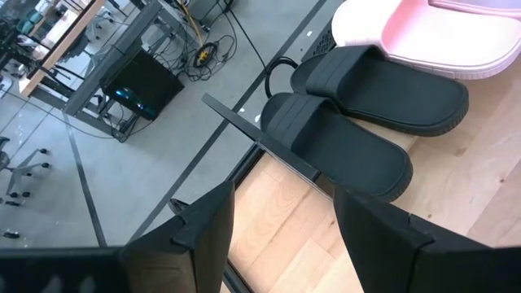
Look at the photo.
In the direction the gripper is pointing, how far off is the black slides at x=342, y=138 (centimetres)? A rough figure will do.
23 cm
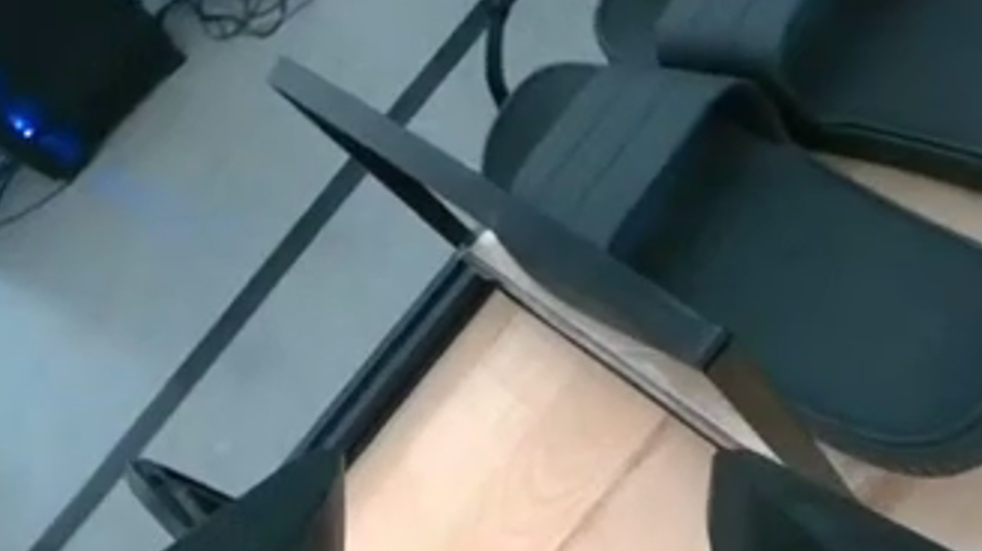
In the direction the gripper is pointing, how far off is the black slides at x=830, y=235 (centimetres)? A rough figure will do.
22 cm
